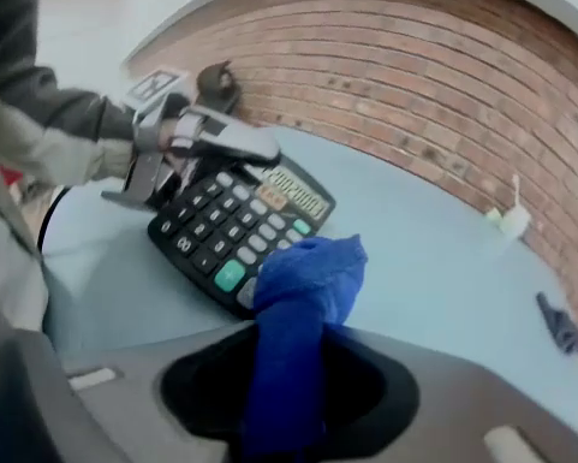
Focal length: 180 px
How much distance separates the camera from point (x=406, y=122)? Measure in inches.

Around 18.0 in.

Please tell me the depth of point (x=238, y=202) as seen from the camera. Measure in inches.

Around 6.2 in.

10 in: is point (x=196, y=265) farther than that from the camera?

No.

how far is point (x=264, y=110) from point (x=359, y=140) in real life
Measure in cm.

Around 47.7 cm.

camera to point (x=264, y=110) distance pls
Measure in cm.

Around 76.1 cm.

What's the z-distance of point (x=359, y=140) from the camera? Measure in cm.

Around 58.0 cm.

